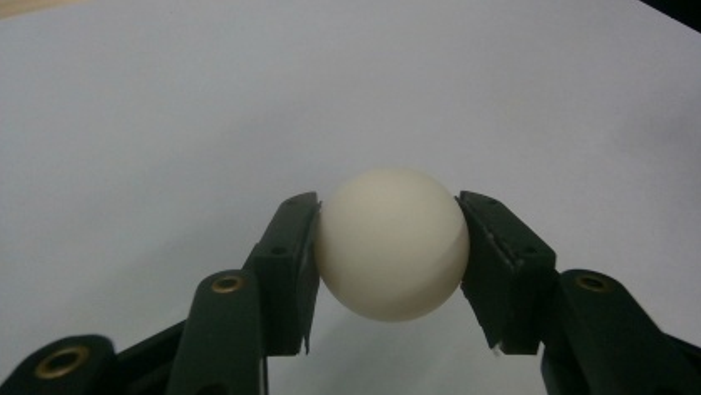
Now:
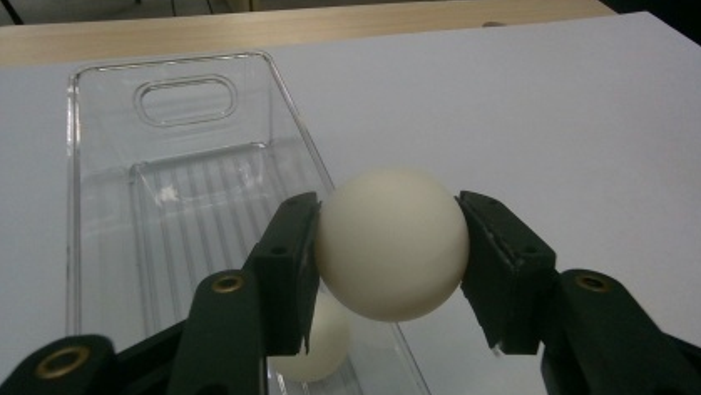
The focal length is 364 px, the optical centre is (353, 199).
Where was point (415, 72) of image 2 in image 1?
[149, 47]
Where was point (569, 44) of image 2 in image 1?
out of view
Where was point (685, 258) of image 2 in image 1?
hidden
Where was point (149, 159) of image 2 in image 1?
out of view
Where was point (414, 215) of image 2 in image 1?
moved
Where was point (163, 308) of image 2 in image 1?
out of view
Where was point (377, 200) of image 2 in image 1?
moved
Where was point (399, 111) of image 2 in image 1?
[111, 117]
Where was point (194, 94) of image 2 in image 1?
out of view
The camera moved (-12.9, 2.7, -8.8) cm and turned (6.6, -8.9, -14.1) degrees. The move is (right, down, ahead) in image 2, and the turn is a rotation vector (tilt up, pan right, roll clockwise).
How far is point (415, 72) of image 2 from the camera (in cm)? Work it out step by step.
Same point in image 1: (149, 47)
Lens distortion: small
Without the rotation = (149, 47) rotated by (-6.6, 8.9, 14.1) degrees = (257, 68)
Disparity in x = 257 - 415 = -158 px
Pixels from centre = 257 - 353 = -96 px
Depth = (focal length * move right - pixels from centre * move ahead) / disparity = (364 * (-12.9) - (-96) * (-8.8)) / (-158) = (-4695.6 - 844.8) / (-158) = -5540.4 / (-158) = 35.1 cm
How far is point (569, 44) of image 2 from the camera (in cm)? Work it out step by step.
Same point in image 1: out of view, so can't triangulate
Estimated depth: about 42.8 cm
